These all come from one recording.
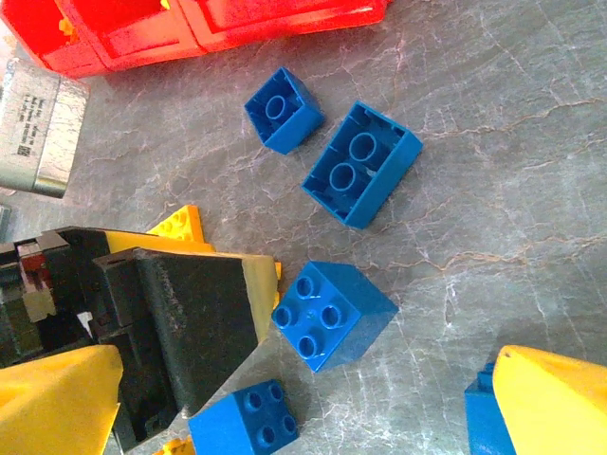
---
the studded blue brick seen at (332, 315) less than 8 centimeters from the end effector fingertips yes
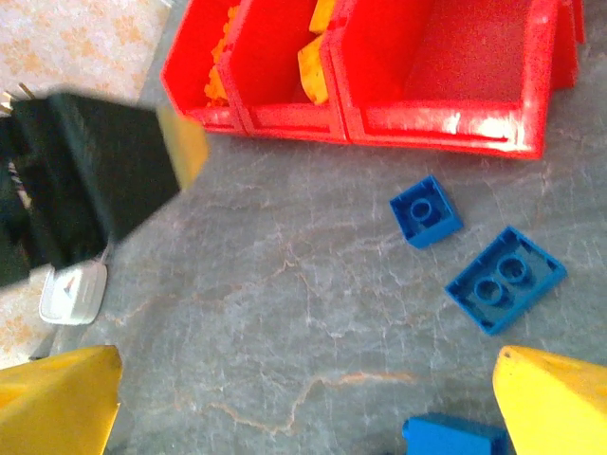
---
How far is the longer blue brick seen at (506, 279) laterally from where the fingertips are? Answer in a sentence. The side-to-side move that centers the gripper on the longer blue brick seen at (506, 279) is 9.9 centimeters right.
